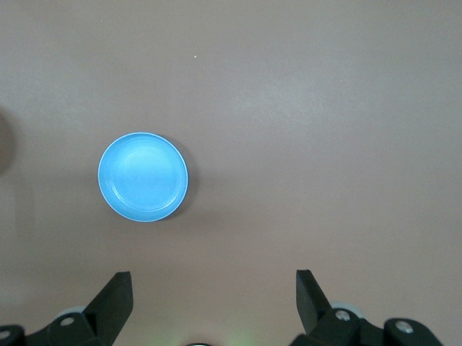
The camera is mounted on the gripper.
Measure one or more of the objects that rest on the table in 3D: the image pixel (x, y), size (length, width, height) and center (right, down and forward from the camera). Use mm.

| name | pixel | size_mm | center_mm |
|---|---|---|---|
| blue plate | [142, 176] | [191, 190, 17] | [-192, 10, 617] |

